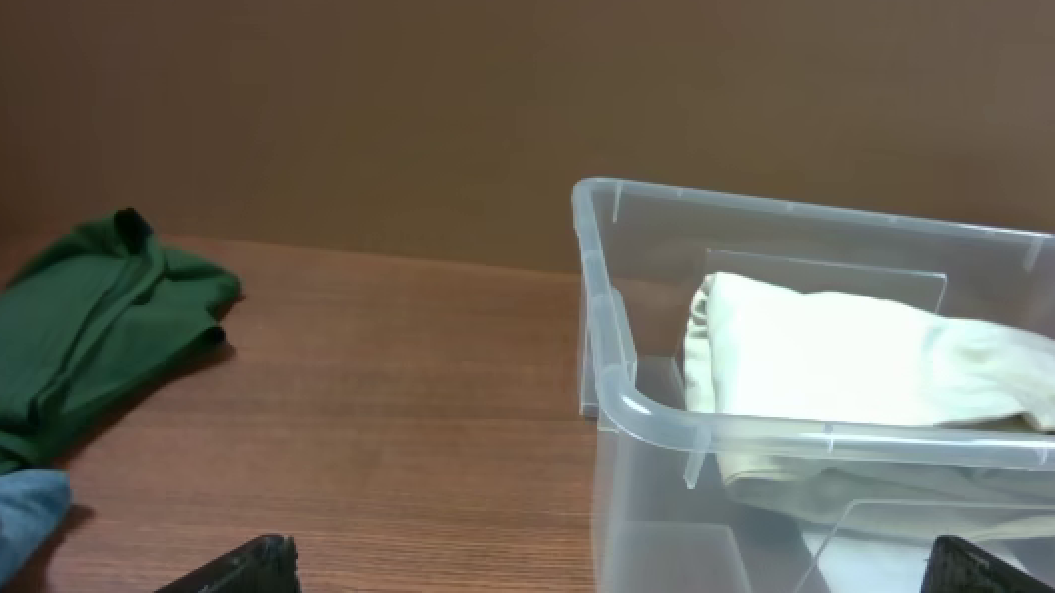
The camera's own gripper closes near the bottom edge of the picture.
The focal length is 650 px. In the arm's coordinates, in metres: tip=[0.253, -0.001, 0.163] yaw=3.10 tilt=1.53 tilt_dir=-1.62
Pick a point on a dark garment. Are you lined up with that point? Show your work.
Dark garment: at (96, 320)
Where the gripper would land if lowered vertically: below the picture
Gap right in the picture ≈ -0.282 m
Gap up in the picture ≈ 0.262 m
Picture right, in the arm's axes = (cos(yaw), sin(yaw)) = (cos(3.10), sin(3.10)) = (-0.999, 0.042)
Picture up, in the arm's axes = (-sin(yaw), cos(yaw)) = (-0.042, -0.999)
Move = gap right × picture right + gap up × picture up = -0.282 × (-0.999, 0.042) + 0.262 × (-0.042, -0.999) = (0.271, -0.274) m
Target = tip + move = (0.253, -0.001) + (0.271, -0.274) = (0.524, -0.275) m
Length of the move = √(0.271² + (-0.274)²) = 0.385 m
Lined up (within 0.02 m)? 0.385 ≥ 0.02, so no
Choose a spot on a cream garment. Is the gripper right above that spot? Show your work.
Cream garment: at (802, 356)
Where the gripper would land if lowered vertically: below the picture
Gap right in the picture ≈ 0.123 m
Gap up in the picture ≈ 0.257 m
Picture right, in the arm's axes = (cos(yaw), sin(yaw)) = (cos(3.10), sin(3.10)) = (-0.999, 0.042)
Picture up, in the arm's axes = (-sin(yaw), cos(yaw)) = (-0.042, -0.999)
Move = gap right × picture right + gap up × picture up = 0.123 × (-0.999, 0.042) + 0.257 × (-0.042, -0.999) = (-0.134, -0.252) m
Target = tip + move = (0.253, -0.001) + (-0.134, -0.252) = (0.119, -0.253) m
Length of the move = √((-0.134)² + (-0.252)²) = 0.285 m
Lined up (within 0.02 m)? 0.285 ≥ 0.02, so no
